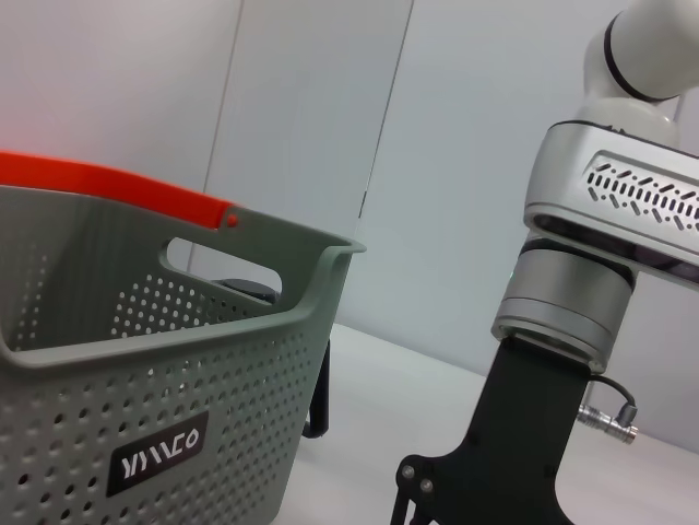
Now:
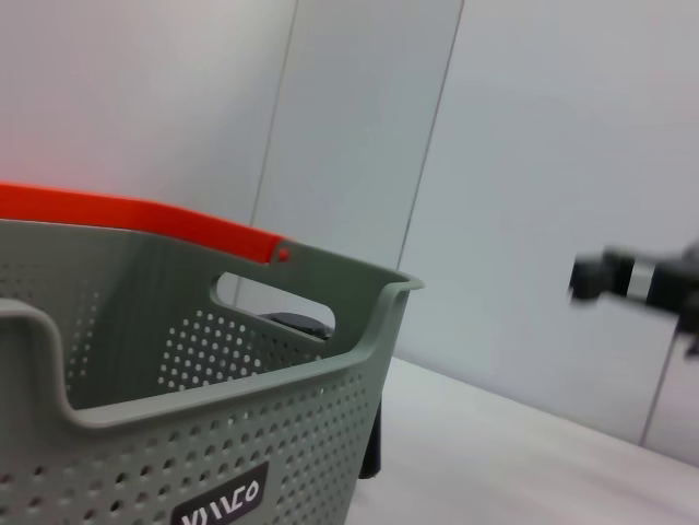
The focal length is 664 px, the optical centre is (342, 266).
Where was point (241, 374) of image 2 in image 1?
hidden
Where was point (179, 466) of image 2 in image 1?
[118, 410]
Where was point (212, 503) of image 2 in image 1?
[152, 448]
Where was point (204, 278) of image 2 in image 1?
[154, 243]
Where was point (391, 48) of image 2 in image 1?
[346, 20]
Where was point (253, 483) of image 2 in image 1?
[194, 431]
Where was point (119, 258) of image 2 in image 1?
[67, 222]
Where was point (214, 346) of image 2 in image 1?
[164, 309]
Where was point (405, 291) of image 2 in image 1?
[347, 254]
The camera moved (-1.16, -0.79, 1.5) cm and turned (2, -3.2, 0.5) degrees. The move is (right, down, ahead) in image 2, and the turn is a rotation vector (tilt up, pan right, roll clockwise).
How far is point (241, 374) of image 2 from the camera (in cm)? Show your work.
Same point in image 1: hidden, so can't triangulate
Estimated depth: about 48.8 cm
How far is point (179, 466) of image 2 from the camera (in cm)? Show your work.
Same point in image 1: (118, 410)
Lens distortion: small
Without the rotation = (118, 410) rotated by (-2, 3.2, -0.5) degrees = (158, 434)
Shift in y = 434 - 466 = -32 px
Pixels from centre = 434 - 266 = 168 px
Depth = (focal length * move down - pixels from centre * move ahead) / shift = (664 * (-0.79) - 168 * 1.5) / (-32) = (-524.56 - 252) / (-32) = -776.56 / (-32) = 24.3 cm
